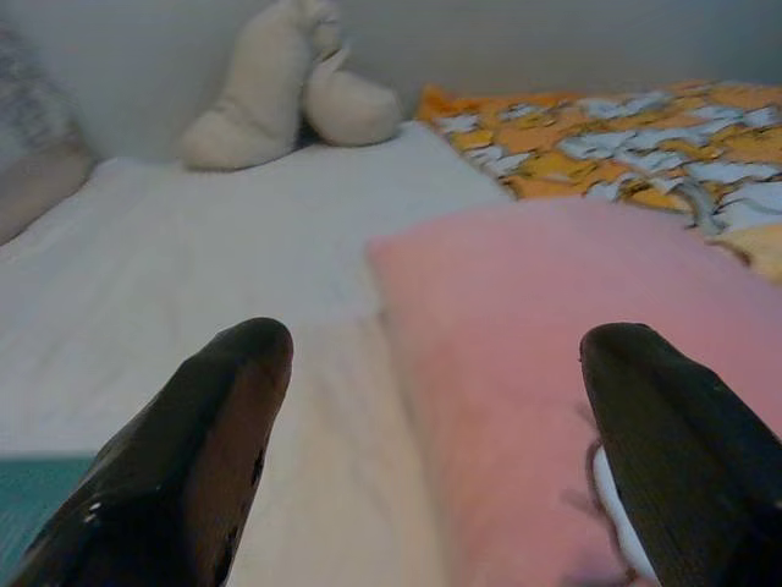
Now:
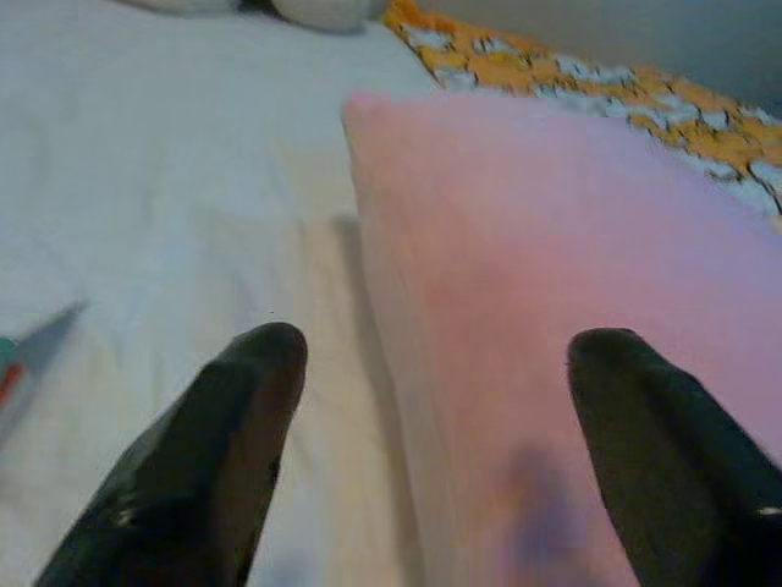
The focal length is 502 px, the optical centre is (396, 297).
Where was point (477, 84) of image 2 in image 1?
[503, 156]
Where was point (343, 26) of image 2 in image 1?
[383, 135]
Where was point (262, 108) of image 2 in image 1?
[320, 231]
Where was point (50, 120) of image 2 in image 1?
[171, 285]
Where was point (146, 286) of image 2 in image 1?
hidden
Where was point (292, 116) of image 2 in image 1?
[345, 232]
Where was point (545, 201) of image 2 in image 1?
[510, 279]
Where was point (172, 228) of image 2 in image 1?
hidden
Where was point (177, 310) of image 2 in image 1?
hidden
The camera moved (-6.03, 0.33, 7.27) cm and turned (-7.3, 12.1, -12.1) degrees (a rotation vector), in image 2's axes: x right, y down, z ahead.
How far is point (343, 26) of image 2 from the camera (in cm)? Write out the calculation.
Same point in image 1: (383, 135)
Lens distortion: small
With the camera's turn undone = (383, 135) rotated by (7.3, -12.1, 12.1) degrees = (316, 46)
Shift in x = 316 - 343 = -27 px
Pixels from centre = 316 - 396 = -80 px
Depth = (focal length * move right - pixels from centre * move ahead) / shift = (502 * (-6.03) - (-80) * 7.27) / (-27) = (-3027.06 - (-581.6)) / (-27) = -2445.46 / (-27) = 90.6 cm
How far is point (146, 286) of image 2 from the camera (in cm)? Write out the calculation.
Same point in image 1: hidden, so can't triangulate
Depth by eye: about 29.9 cm
